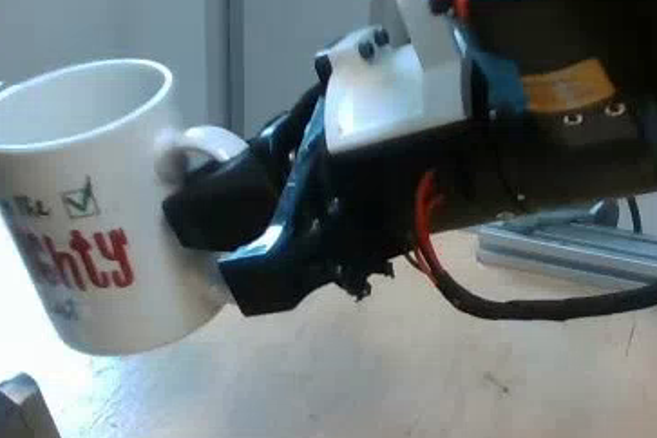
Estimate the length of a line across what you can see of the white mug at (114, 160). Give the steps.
Physical size ≈ 12.0 cm
Edge pixels: (73, 68), (191, 330)
Apparent size = √((191 - 73)² + (330 - 68)²) = 287 px
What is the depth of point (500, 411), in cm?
51.6
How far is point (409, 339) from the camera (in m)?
0.564
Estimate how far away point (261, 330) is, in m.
0.561
